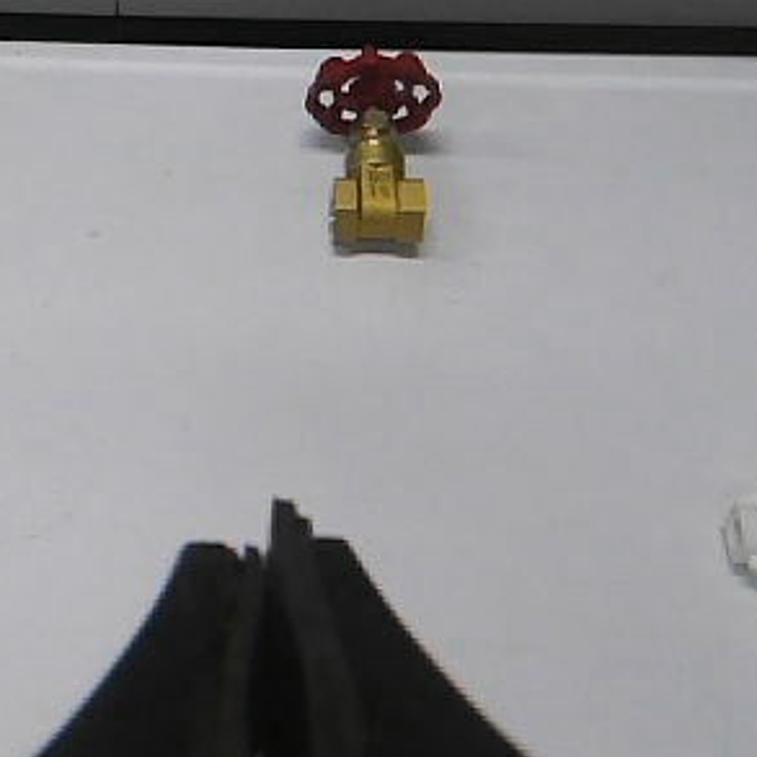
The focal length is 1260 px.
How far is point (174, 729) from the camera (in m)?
0.085
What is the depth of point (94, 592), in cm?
38.1
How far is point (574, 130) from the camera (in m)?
0.520
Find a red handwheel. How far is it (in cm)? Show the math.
Pixel: (370, 81)
Edges: (308, 92), (437, 87)
Size in the image = sqrt((437 - 308)**2 + (92 - 87)**2) = 129 px
Actual size ~ 5.0 cm
Distance from the camera = focal length * actual size / size in the image = 1260 * 5.0 / 129 = 48.8 cm
